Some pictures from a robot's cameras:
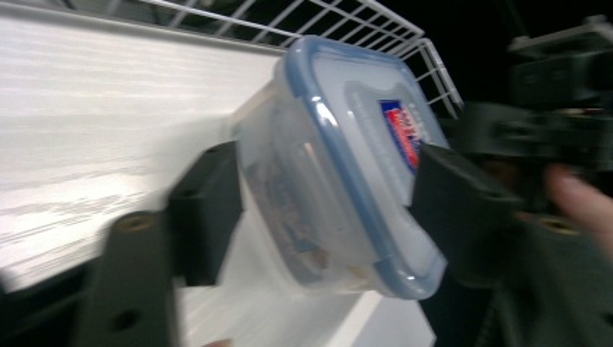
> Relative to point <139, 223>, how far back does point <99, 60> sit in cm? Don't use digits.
Nineteen centimetres
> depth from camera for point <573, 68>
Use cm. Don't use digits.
Twenty-one centimetres
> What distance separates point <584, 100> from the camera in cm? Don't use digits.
Twenty centimetres
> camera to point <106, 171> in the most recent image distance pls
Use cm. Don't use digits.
Twenty-five centimetres
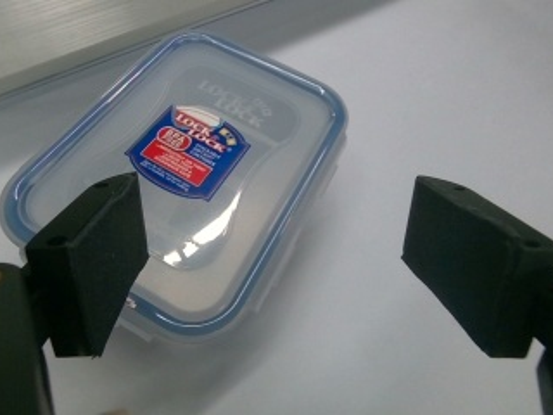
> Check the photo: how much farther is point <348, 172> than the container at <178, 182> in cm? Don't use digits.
Eight centimetres
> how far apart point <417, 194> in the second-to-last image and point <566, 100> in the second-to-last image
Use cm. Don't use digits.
Sixteen centimetres
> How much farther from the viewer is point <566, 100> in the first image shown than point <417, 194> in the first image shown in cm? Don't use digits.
Seven centimetres
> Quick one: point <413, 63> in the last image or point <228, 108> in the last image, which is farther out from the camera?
Point <413, 63> in the last image
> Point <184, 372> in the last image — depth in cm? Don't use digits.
Fifteen centimetres
